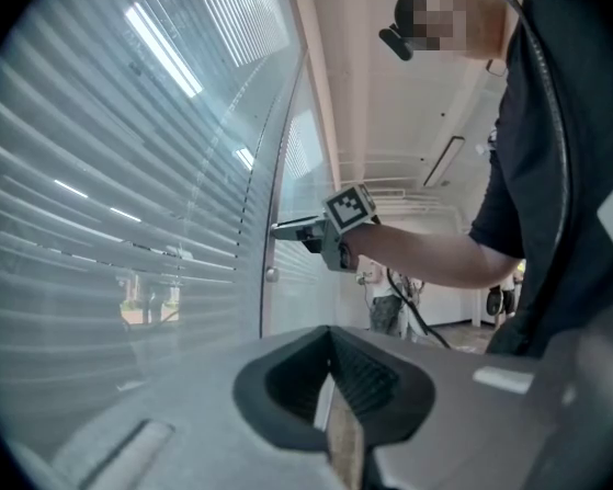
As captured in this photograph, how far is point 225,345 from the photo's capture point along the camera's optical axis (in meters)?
0.22

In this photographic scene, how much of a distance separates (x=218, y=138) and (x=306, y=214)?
0.51m

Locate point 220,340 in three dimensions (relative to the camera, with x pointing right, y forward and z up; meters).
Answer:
(-0.130, 0.217, -0.143)

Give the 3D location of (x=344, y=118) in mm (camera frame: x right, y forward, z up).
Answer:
(516, 1962, 1786)

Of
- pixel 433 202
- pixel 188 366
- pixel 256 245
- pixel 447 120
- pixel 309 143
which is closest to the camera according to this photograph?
pixel 188 366

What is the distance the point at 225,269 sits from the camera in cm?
24.5

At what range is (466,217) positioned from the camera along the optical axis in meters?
2.60

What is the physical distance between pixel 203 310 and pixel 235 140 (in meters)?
0.28

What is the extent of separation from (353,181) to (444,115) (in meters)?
2.05

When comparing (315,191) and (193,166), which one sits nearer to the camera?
(193,166)

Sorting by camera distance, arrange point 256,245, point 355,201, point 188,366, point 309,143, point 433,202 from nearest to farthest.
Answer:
point 188,366
point 355,201
point 256,245
point 309,143
point 433,202

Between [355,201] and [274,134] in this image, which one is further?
[274,134]

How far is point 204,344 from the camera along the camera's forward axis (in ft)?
0.61

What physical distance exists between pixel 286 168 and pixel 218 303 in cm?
41.7

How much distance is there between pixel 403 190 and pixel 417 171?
470 millimetres

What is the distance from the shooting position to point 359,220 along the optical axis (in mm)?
255

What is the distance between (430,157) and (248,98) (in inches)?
127.71

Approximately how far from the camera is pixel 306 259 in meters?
0.67

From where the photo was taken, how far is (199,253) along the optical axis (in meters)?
0.20

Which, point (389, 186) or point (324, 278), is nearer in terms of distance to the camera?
point (324, 278)

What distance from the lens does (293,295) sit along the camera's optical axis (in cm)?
50.4

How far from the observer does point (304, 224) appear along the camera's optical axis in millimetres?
302

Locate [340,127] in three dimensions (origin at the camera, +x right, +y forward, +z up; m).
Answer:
(0.482, 2.122, 1.750)
